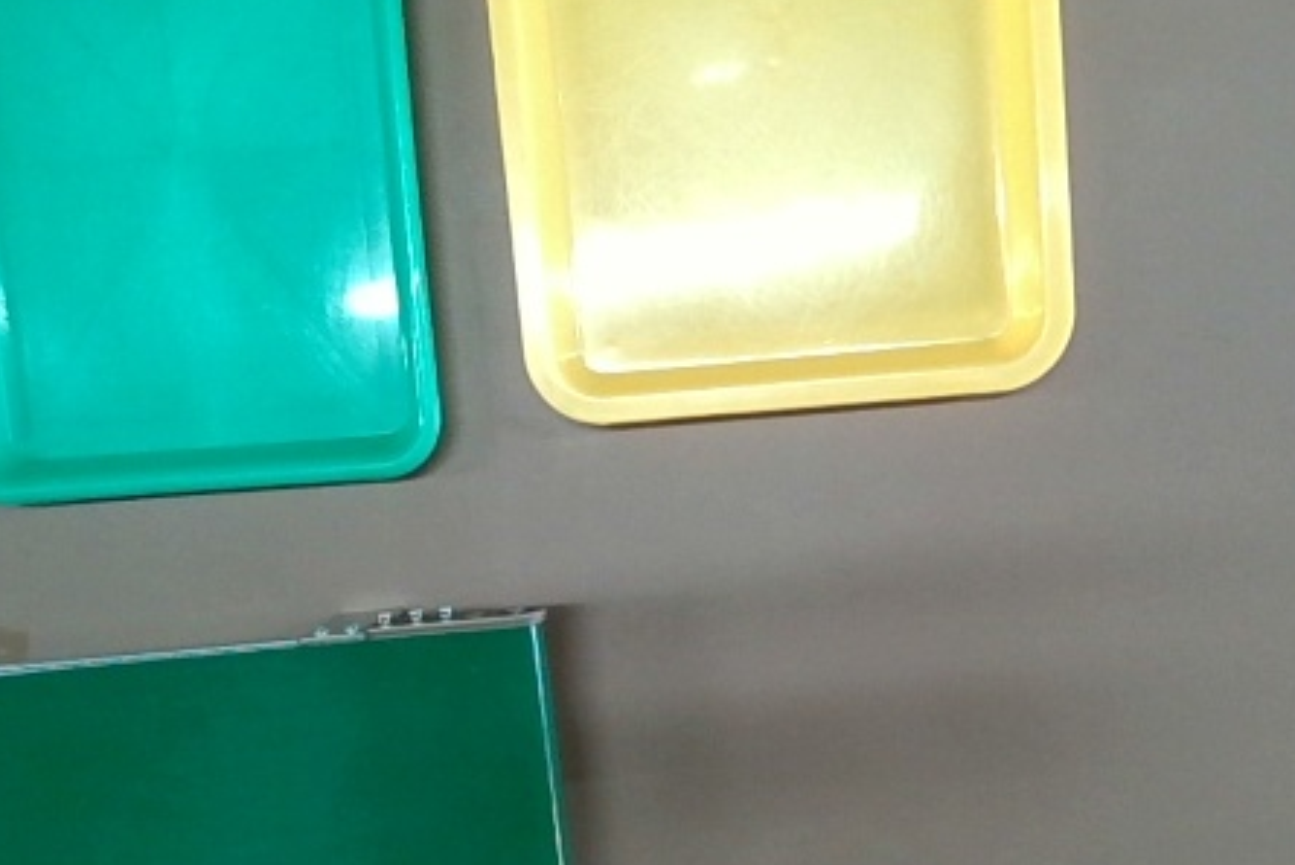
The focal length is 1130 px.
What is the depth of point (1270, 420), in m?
0.565
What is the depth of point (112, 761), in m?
0.530
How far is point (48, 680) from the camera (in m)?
0.526
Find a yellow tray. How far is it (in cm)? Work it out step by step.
Pixel: (778, 36)
Edges: (502, 124), (1063, 94)
Span in pixels = √((1063 - 502)² + (124 - 94)²) = 562 px
Actual span ≈ 26.6 cm
Depth = focal length · actual span / span in pixels = 1130 · 26.6 / 562 = 53.5 cm
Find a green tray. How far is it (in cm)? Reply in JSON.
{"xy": [144, 39], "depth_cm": 55.9}
